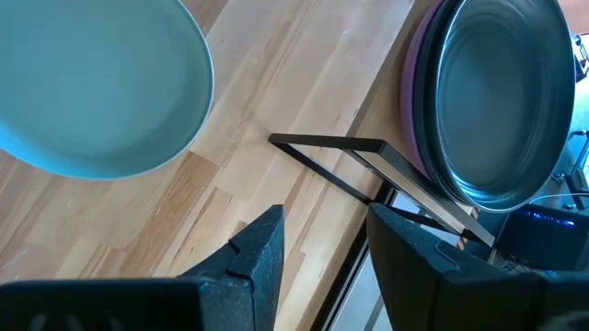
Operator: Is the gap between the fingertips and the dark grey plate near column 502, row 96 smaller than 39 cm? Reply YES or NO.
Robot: YES
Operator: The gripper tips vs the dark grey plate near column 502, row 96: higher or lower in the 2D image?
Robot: lower
